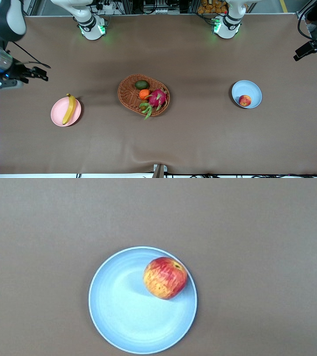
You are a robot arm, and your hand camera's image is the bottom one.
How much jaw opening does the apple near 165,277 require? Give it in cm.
7.0 centimeters
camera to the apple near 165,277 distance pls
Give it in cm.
56.4 centimeters
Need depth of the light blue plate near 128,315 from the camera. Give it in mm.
650 millimeters
